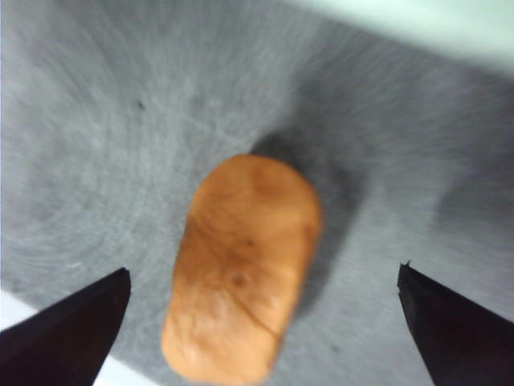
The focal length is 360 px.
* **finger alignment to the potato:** Left: 0.8cm, then up: 0.4cm
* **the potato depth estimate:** 12.5cm
